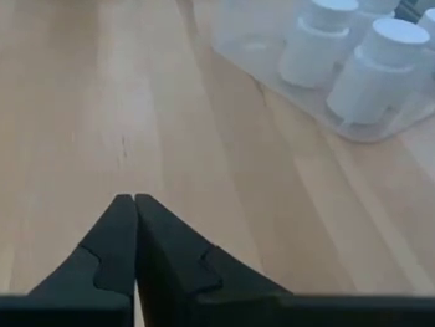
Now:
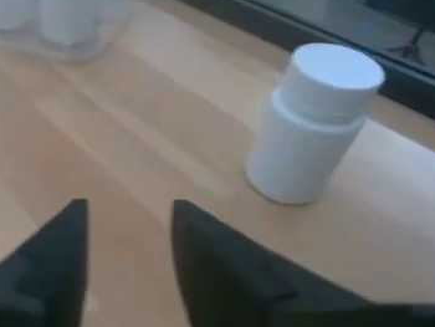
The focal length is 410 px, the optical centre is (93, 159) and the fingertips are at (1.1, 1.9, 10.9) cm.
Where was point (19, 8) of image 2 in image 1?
[317, 71]
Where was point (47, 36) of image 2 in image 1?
[331, 106]
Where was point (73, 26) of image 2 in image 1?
[363, 108]
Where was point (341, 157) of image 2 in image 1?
out of view
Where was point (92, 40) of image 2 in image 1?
[375, 126]
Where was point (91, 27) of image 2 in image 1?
[380, 114]
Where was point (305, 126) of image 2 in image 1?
out of view
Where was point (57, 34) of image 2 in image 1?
[342, 109]
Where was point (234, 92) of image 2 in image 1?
out of view
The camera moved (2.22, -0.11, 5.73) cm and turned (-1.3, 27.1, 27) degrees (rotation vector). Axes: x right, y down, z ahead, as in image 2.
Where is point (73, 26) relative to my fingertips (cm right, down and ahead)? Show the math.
Same point in image 1: (363, 108)
Lens distortion: small, but the parallax is too slight for a reliable depth
Depth by eye ≈ 29.5 cm
Right of the camera = (x − centre x) × depth / focal length = (73 − 93) × 29.5 / 410 = -1.4 cm
Down from the camera = (y − centre y) × depth / focal length = (26 − 159) × 29.5 / 410 = -9.6 cm
Offset = (right, down, depth) − fingertips = (-1.4, -9.6, 29.5) − (1.1, 1.9, 10.9) = (-2.5, -11.5, 18.6) cm
If I closed now, would that point be between the fingertips? no
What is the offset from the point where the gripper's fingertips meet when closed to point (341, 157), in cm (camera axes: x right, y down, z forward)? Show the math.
Same point in image 1: out of view, so can't triangulate
Depth by eye ≈ 19.0 cm
Right of the camera = (x − centre x) × depth / focal length = (341 − 93) × 19.0 / 410 = 11.5 cm
Down from the camera = (y − centre y) × depth / focal length = (157 − 159) × 19.0 / 410 = -0.1 cm
Offset = (right, down, depth) − fingertips = (11.5, -0.1, 19.0) − (1.1, 1.9, 10.9) = (10.4, -2.0, 8.1) cm
If I closed now, would that point be between the fingertips? no
